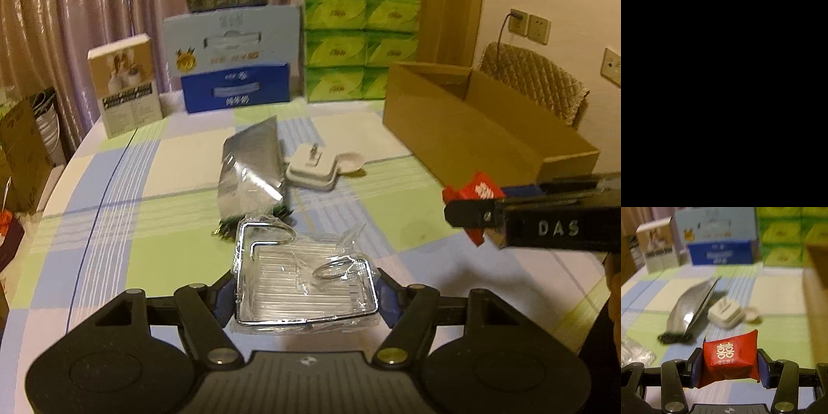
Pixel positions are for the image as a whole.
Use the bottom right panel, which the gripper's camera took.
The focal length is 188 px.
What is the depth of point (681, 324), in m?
0.37
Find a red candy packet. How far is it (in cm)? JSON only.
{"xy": [731, 359], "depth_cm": 12.5}
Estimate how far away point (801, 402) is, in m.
0.23
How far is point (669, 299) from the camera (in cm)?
51.5
